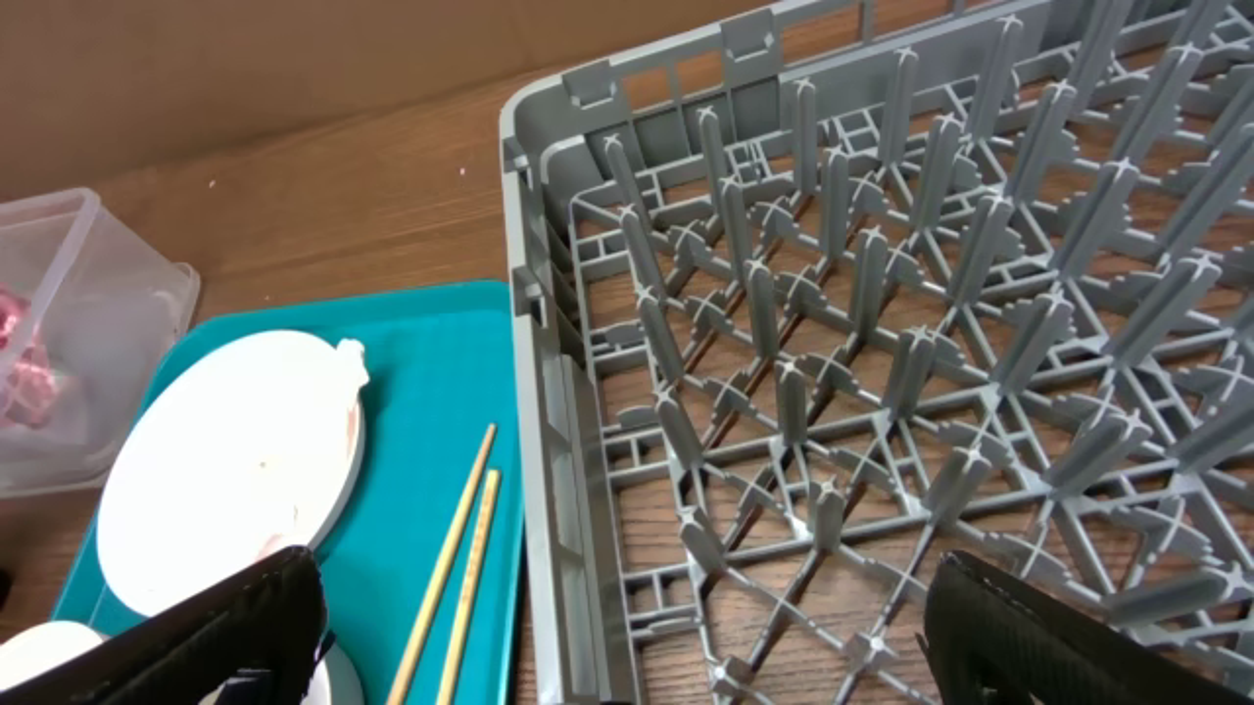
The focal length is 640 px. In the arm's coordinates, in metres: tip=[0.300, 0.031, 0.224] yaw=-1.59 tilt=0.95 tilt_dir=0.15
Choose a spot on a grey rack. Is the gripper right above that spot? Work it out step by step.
Grey rack: pixel (825, 234)
Going straight down, the gripper lands at: (737, 660)
Gap right in the picture ~ 0.067 m
Gap up in the picture ~ 0.210 m
Picture right, in the arm's axes = (cos(yaw), sin(yaw)) = (cos(-1.59), sin(-1.59)) = (-0.019, -1.000)
Picture up, in the arm's axes = (-sin(yaw), cos(yaw)) = (1.000, -0.019)
Move = gap right * picture right + gap up * picture up = 0.067 * (-0.019, -1.000) + 0.210 * (1.000, -0.019) = (0.209, -0.071) m
New position = tip + move = (0.300, 0.031) + (0.209, -0.071) = (0.509, -0.040) m
Length of the move = sqrt(0.209**2 + (-0.071)**2) = 0.221 m
Lined up (within 0.02 m)? 0.221 >= 0.02, so no
